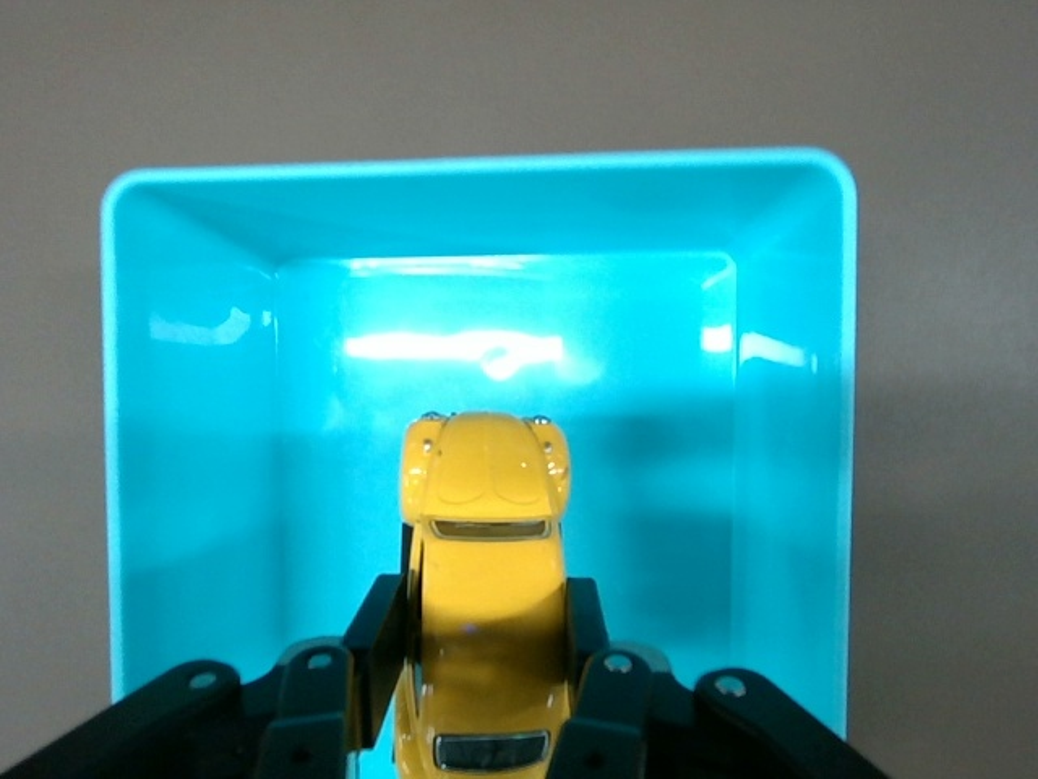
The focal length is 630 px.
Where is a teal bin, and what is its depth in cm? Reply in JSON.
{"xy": [654, 301], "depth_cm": 29.1}
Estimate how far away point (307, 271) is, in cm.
30.6
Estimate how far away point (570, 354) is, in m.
0.296
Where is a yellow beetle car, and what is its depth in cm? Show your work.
Pixel: (484, 486)
Endpoints: (409, 595), (563, 595)
Size in the image = 563 - 409 = 154 px
True size ≈ 3.6 cm
Distance = focal length · true size / size in the image = 630 · 3.6 / 154 = 14.7 cm
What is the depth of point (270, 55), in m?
0.304
